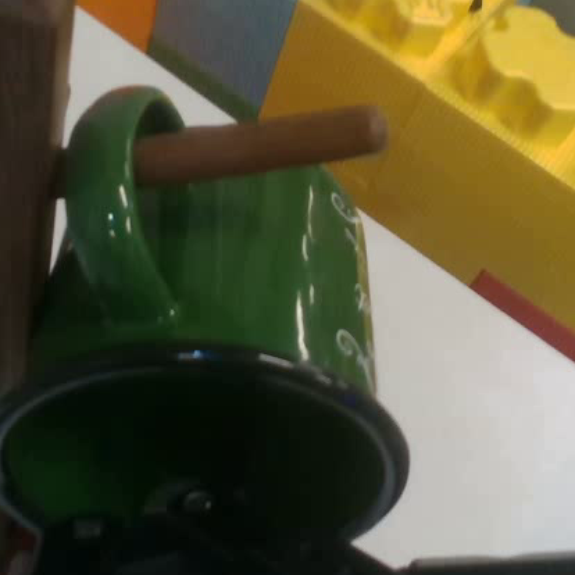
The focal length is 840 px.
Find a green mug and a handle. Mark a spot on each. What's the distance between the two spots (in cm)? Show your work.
Green mug: at (200, 349), depth ≈ 15.9 cm
Handle: at (104, 231), depth ≈ 15.5 cm
Difference across the image ≈ 2.8 cm
Depth difference = 15.9 - 15.5 = 0.4 cm
Straight-line distance = √(difference across the image² + depth difference²) = √(2.8² + 0.4²) = 2.8 cm
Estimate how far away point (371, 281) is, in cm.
51.0
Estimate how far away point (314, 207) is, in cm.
19.6
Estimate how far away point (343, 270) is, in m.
0.19
